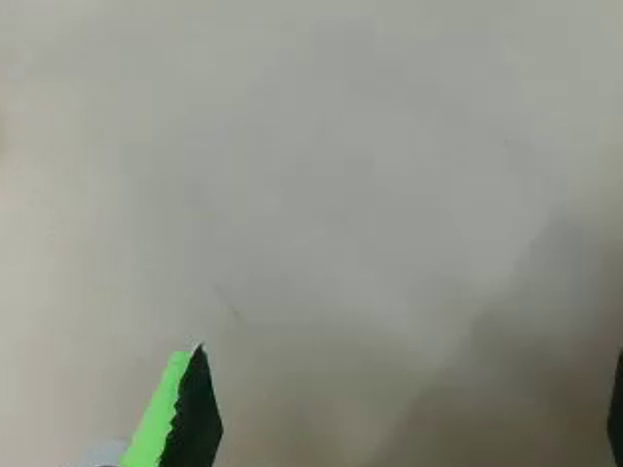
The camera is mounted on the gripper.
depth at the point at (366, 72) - 25.9cm
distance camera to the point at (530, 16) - 26.2cm
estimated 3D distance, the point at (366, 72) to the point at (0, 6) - 14.7cm
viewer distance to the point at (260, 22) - 26.0cm
